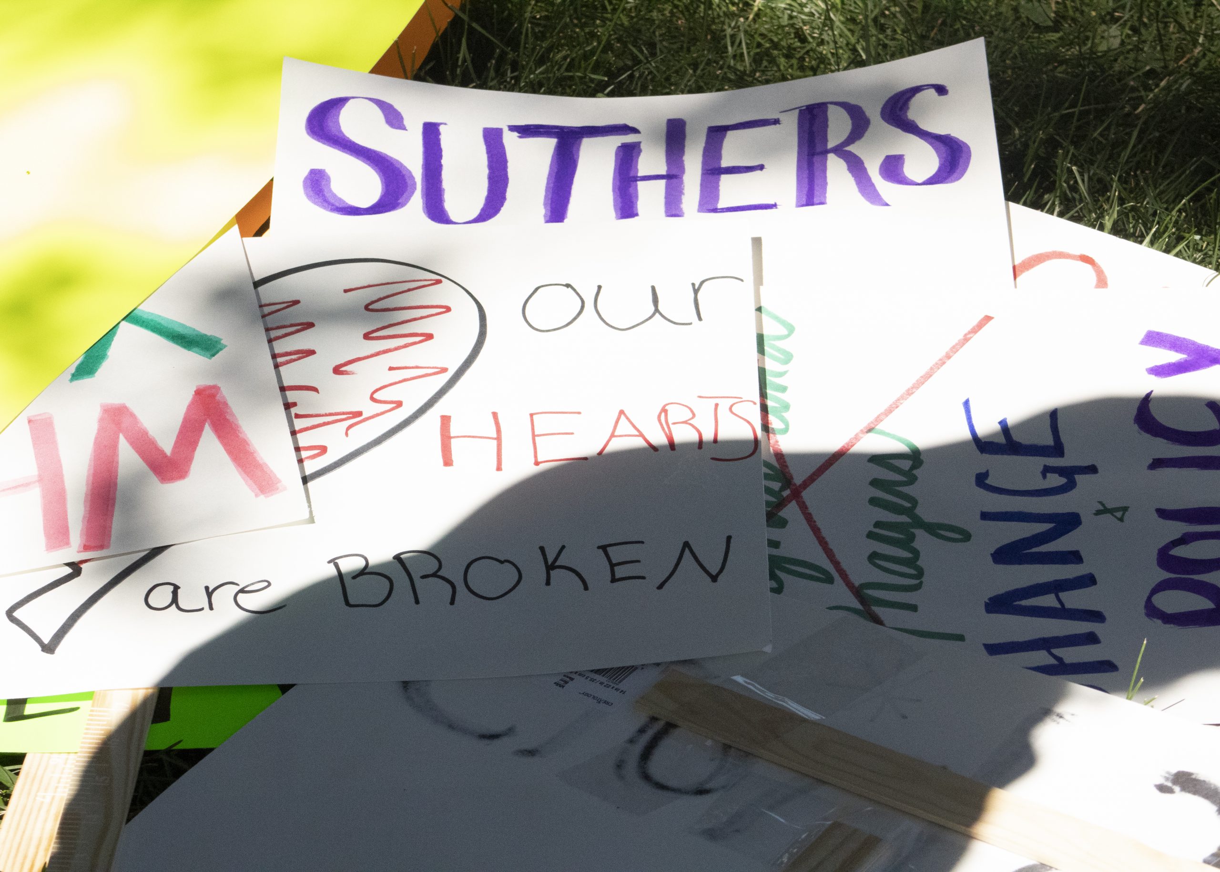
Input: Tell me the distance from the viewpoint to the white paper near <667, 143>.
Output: About 162 cm.
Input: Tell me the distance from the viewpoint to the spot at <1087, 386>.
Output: About 142 cm.
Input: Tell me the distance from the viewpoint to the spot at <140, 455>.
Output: About 138 cm.
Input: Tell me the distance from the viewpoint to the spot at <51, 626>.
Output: About 130 cm.
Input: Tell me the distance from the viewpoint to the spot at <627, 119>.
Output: About 164 cm.
